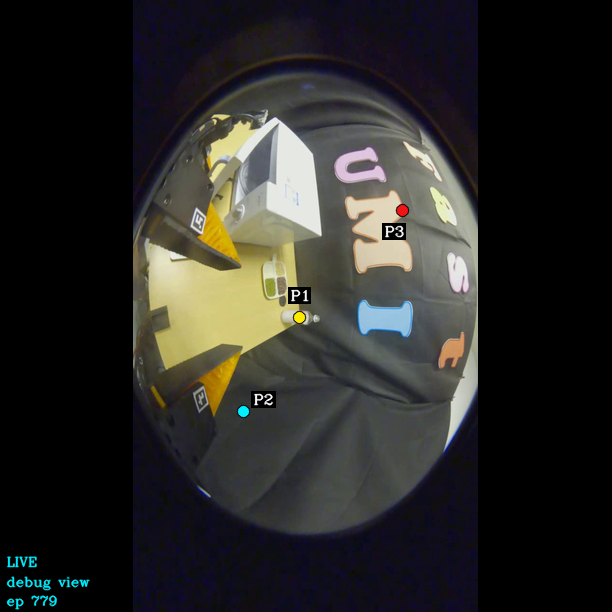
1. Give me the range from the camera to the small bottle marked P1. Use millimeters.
626 mm
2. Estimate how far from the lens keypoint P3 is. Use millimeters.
404 mm
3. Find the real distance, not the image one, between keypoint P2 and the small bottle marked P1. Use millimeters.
587 mm
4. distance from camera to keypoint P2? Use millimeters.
587 mm
